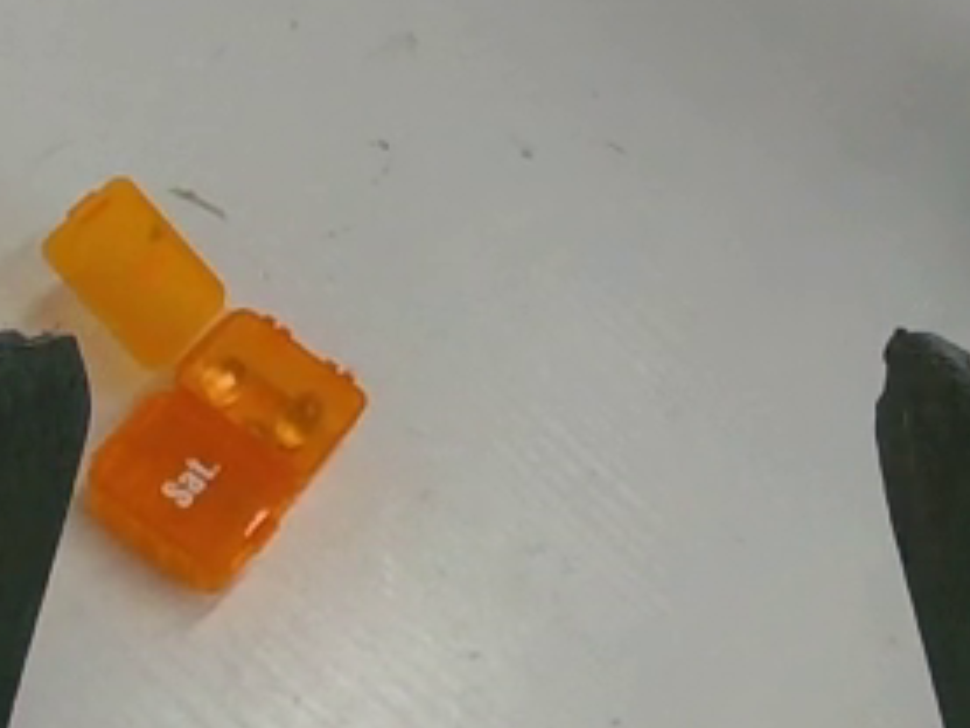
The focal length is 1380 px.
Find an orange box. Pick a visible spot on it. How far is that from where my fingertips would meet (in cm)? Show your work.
Where the fingertips would meet: at (471, 362), depth ≈ 14.9 cm
Orange box: at (124, 260), depth ≈ 30.6 cm
Forward = object depth - fingertip depth = 30.6 - 14.9 = 15.7 cm
Right of the fingertips ≈ -7.7 cm
Down from the fingertips ≈ -0.4 cm
Total distance = sqrt(forward^2 + right^2 + down^2) = sqrt(15.7^2 + (-7.7)^2 + (-0.4)^2) = 17.5 cm
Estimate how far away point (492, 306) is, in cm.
36.9
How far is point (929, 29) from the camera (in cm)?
49.2
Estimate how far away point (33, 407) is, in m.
0.136
